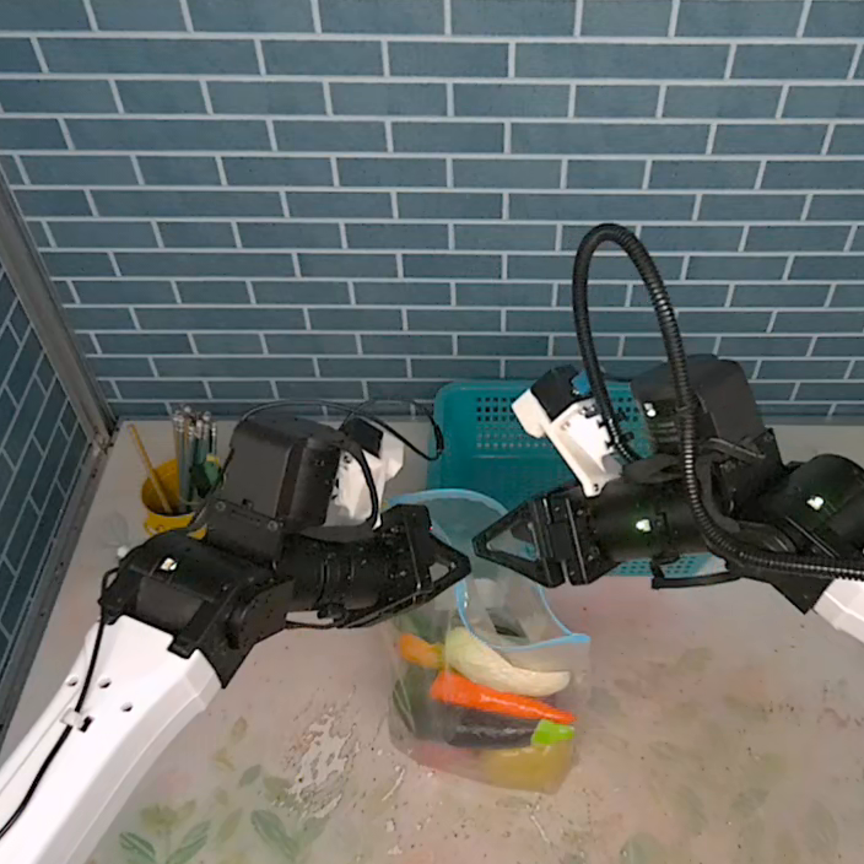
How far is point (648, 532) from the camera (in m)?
0.599
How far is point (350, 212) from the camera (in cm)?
102.7
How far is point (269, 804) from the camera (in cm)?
89.9
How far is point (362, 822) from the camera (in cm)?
88.8
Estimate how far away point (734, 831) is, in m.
0.887
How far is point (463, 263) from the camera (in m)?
1.086
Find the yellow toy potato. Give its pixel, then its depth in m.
(543, 767), 0.885 m
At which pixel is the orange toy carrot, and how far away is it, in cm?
(468, 694), 87.2 cm
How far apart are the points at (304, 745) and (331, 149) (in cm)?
63.0
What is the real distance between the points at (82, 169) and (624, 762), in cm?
86.1
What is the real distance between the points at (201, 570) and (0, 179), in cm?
72.1
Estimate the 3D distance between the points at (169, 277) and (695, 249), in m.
0.631
